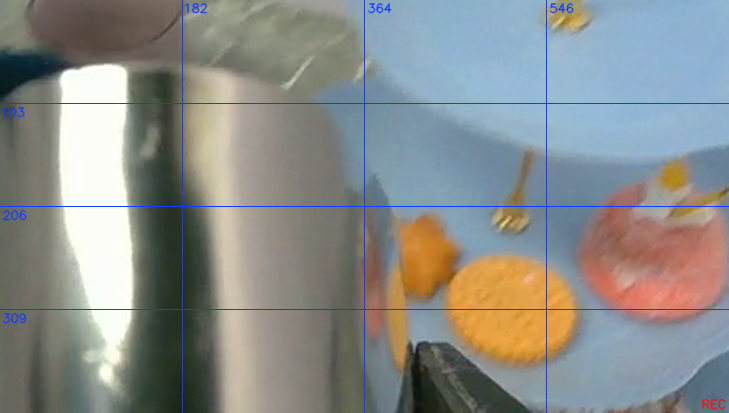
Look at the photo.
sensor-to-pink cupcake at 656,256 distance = 328 mm
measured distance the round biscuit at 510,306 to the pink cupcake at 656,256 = 57 mm
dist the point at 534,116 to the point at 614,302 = 107 mm
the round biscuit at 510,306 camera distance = 325 mm
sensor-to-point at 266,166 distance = 94 mm
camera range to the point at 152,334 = 83 mm
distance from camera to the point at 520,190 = 359 mm
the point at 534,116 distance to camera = 261 mm
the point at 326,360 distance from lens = 94 mm
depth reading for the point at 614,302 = 335 mm
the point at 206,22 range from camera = 631 mm
